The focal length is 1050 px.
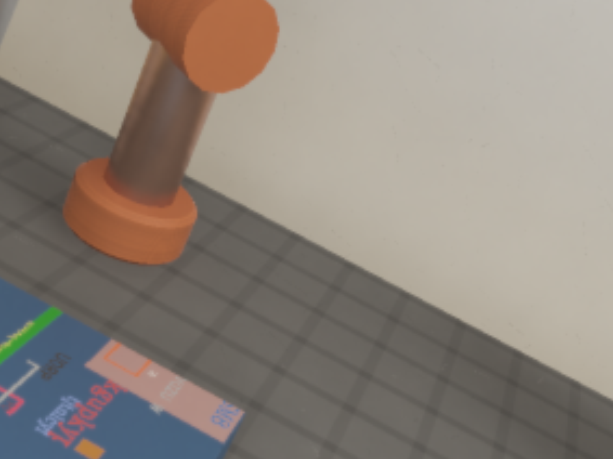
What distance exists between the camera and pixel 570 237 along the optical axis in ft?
3.314

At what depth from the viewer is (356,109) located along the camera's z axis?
40.41 inches

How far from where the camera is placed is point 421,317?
2.485 ft

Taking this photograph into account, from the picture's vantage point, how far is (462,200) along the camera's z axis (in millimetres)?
1026

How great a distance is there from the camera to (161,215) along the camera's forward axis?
0.644 m

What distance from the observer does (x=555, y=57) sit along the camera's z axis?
3.167ft

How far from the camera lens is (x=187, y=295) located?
0.644 metres

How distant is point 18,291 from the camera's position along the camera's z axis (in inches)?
19.51
